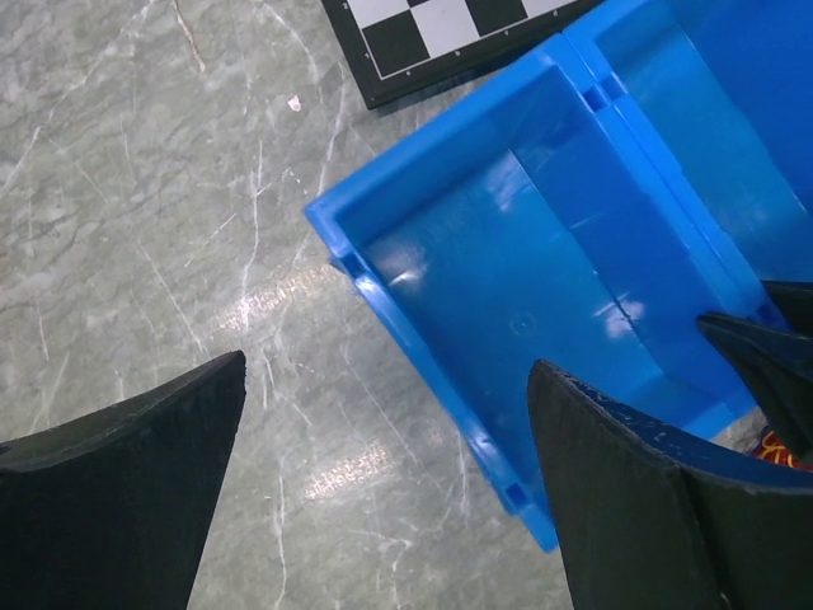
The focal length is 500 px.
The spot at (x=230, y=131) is 0.0 inches above the work surface.
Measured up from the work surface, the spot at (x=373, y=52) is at 0.8 inches.
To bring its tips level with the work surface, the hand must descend 7.9 inches.
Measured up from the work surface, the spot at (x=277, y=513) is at 0.0 inches.
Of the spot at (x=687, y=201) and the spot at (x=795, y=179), the spot at (x=795, y=179) is lower.
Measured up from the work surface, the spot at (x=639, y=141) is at 4.4 inches.
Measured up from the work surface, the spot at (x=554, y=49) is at 4.2 inches.
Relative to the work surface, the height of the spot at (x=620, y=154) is 4.4 inches.
